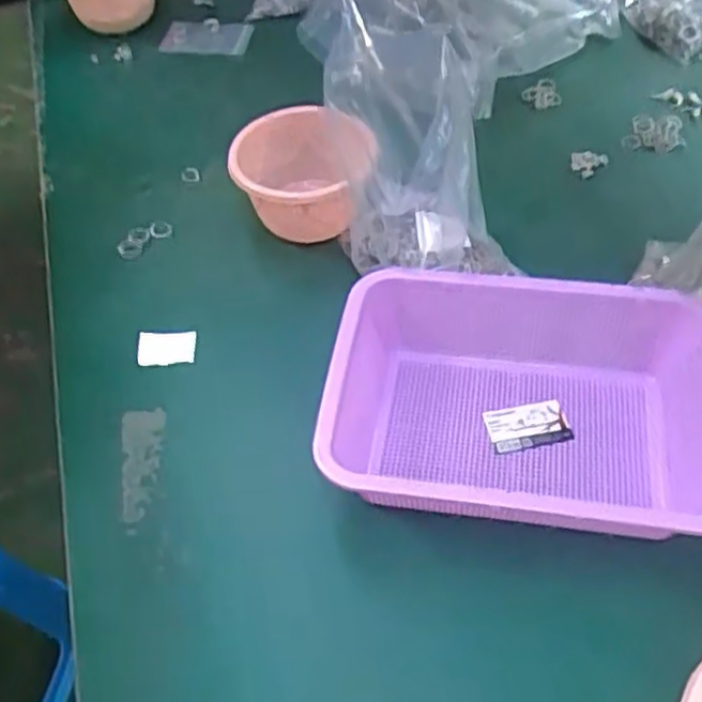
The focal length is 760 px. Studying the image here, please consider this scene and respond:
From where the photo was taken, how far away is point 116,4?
110.0 cm

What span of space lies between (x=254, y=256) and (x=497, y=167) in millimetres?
292

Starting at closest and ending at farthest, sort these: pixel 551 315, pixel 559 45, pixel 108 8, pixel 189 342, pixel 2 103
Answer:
pixel 551 315 < pixel 189 342 < pixel 559 45 < pixel 108 8 < pixel 2 103

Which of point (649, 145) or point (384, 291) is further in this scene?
point (649, 145)

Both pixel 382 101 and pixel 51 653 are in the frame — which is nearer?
pixel 382 101

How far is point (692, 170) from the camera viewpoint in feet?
2.935

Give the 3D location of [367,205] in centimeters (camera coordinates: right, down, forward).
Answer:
(1.6, -14.1, 75.3)

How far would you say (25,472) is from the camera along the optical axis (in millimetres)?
1438

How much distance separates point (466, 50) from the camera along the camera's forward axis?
89.3 centimetres

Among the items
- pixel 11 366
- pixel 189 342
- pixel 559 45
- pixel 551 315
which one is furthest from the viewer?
pixel 11 366

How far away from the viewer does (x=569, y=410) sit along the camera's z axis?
0.656 m

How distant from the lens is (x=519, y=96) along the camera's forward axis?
0.961 meters

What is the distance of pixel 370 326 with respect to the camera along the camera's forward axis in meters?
0.658

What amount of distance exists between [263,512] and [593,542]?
26.3cm

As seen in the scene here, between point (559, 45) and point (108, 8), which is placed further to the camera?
point (108, 8)

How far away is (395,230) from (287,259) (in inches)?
4.91

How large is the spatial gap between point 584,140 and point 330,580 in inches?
23.45

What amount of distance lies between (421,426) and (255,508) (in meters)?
0.155

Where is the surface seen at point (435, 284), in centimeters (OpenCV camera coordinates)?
(7.2, -5.7, 65.9)

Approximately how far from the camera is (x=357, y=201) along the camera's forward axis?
0.757 meters

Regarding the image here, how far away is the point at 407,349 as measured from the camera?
684 mm

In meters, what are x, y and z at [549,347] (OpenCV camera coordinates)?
(0.174, -0.003, 0.671)

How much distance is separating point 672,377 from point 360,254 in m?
0.303
